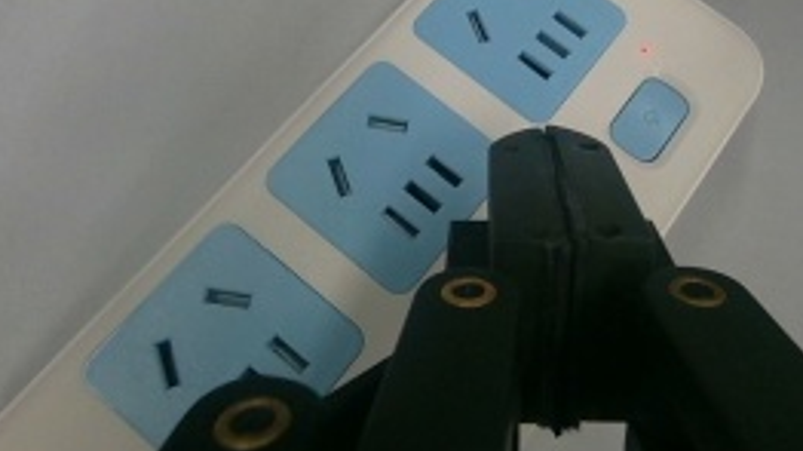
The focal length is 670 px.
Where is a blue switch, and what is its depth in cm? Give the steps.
Pixel: (654, 111)
Edge pixels: (625, 102), (673, 136)
Size in the image = sqrt((673 - 625)^2 + (136 - 102)^2) = 59 px
True size ≈ 1.2 cm
Distance from the camera = focal length * true size / size in the image = 670 * 1.2 / 59 = 13.6 cm
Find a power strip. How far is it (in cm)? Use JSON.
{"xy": [547, 35], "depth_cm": 13.8}
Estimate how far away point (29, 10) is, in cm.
16.0
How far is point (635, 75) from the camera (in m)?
0.137
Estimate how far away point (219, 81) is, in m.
0.158
